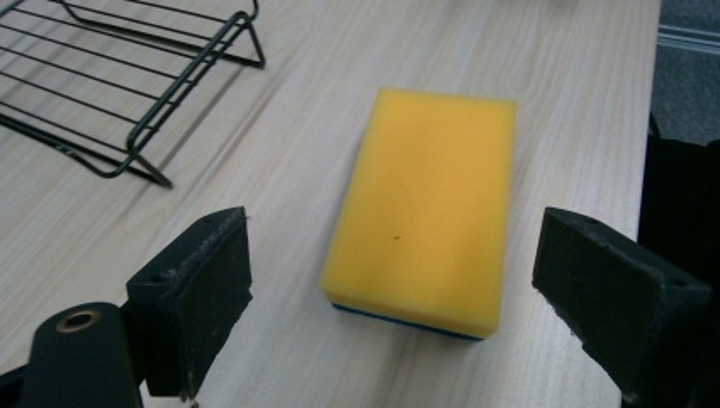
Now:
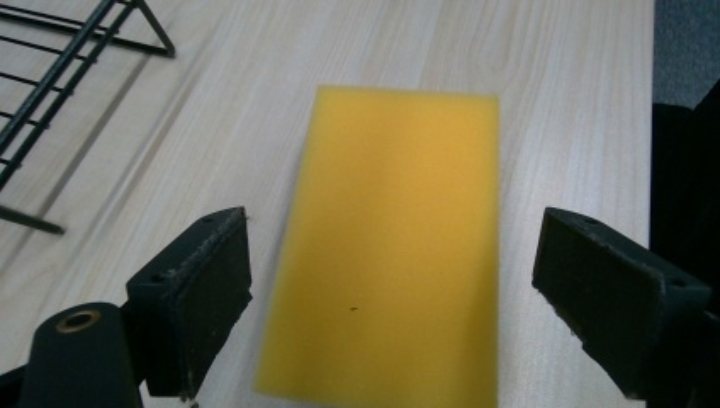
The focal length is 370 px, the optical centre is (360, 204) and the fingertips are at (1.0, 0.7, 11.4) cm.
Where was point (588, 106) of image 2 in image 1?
[594, 121]
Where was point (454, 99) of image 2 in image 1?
[482, 103]
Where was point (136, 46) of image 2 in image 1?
[236, 59]
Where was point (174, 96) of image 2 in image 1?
[261, 95]
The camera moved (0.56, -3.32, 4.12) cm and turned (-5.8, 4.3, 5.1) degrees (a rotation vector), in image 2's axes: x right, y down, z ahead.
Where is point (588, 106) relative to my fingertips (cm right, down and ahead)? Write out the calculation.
In image 1: (594, 121)
Lens distortion: small
Without the rotation = (594, 121) rotated by (5.8, -4.3, -5.1) degrees = (554, 66)
Parallax in y = 66 - 106 = -40 px
Pixels from centre = 66 - 204 = -138 px
Depth = (focal length * move down - pixels from centre * move ahead) / parallax = (370 * (-3.32) - (-138) * 4.12) / (-40) = (-1228.4 - (-568.56)) / (-40) = -659.84 / (-40) = 16.5 cm
Right of the camera = (x - centre x) * depth / focal length = (588 - 360) * 16.5 / 370 = 10.2 cm
Down from the camera = (y - centre y) * depth / focal length = (106 - 204) * 16.5 / 370 = -4.4 cm
Offset = (right, down, depth) - fingertips = (10.2, -4.4, 16.5) - (1.0, 0.7, 11.4) = (9.2, -5.1, 5.1) cm
Between the fingers? no
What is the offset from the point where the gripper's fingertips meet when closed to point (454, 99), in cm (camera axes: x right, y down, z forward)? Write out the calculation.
In image 1: (482, 103)
Lens distortion: small
Without the rotation = (482, 103) rotated by (5.8, -4.3, -5.1) degrees = (444, 55)
Parallax in y = 55 - 99 = -44 px
Pixels from centre = 55 - 204 = -149 px
Depth = (focal length * move down - pixels from centre * move ahead) / parallax = (370 * (-3.32) - (-149) * 4.12) / (-44) = (-1228.4 - (-613.88)) / (-44) = -614.52 / (-44) = 14.0 cm
Right of the camera = (x - centre x) * depth / focal length = (454 - 360) * 14.0 / 370 = 3.6 cm
Down from the camera = (y - centre y) * depth / focal length = (99 - 204) * 14.0 / 370 = -4.0 cm
Offset = (right, down, depth) - fingertips = (3.6, -4.0, 14.0) - (1.0, 0.7, 11.4) = (2.6, -4.7, 2.6) cm
Between the fingers? no
